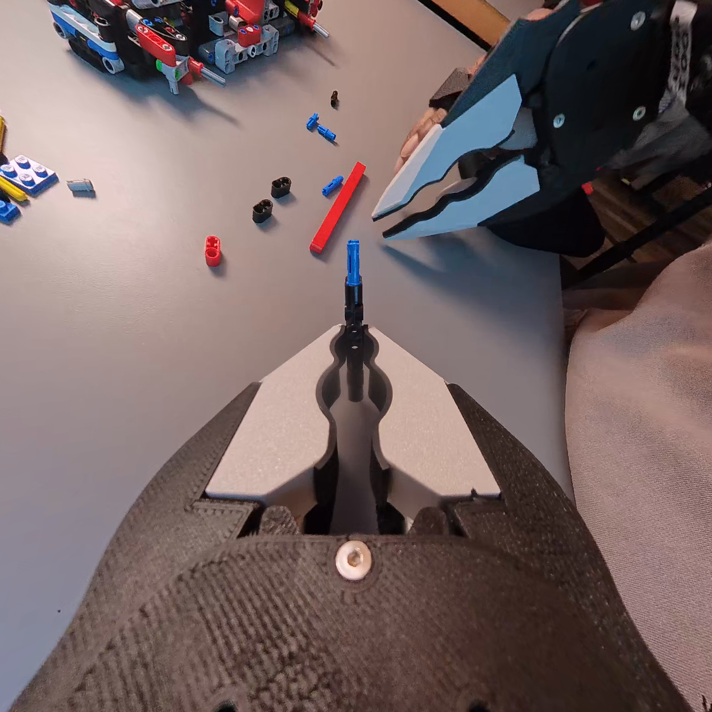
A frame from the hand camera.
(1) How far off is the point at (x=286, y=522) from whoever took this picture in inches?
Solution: 2.3
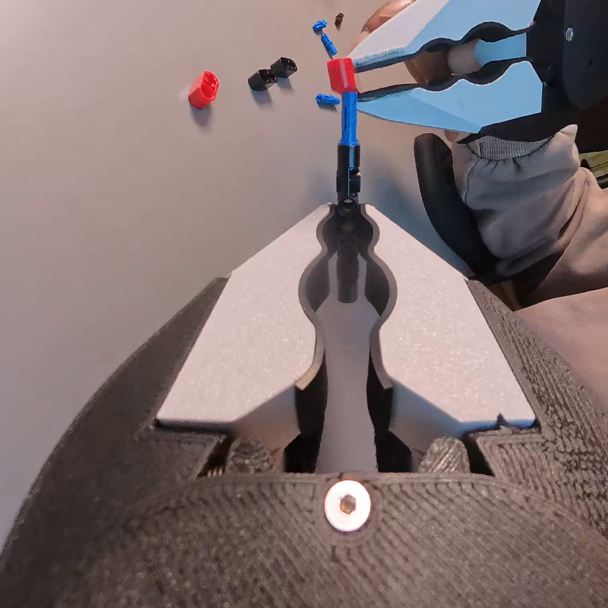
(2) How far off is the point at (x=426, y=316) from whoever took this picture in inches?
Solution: 3.3
